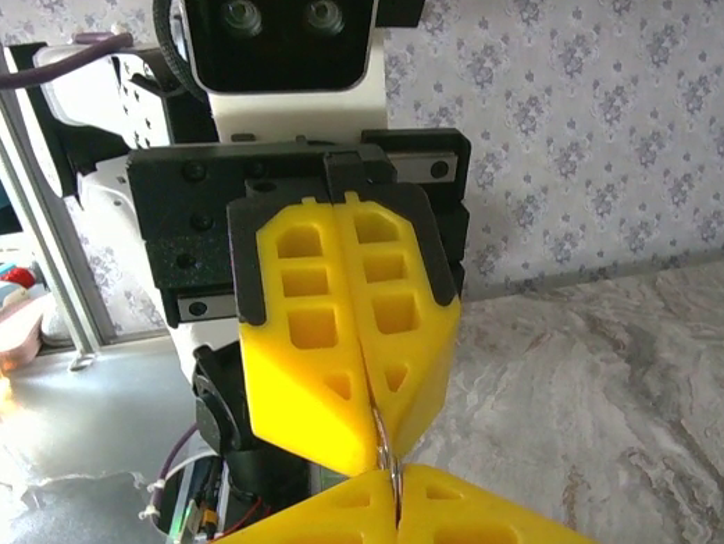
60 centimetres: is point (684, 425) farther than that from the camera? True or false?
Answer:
false
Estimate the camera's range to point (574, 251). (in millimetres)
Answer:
779 millimetres
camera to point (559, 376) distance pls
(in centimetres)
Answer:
56.4 centimetres
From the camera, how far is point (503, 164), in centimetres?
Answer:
71.1 centimetres
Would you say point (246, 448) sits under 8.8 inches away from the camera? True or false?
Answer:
false
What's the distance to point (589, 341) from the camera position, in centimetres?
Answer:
61.1 centimetres
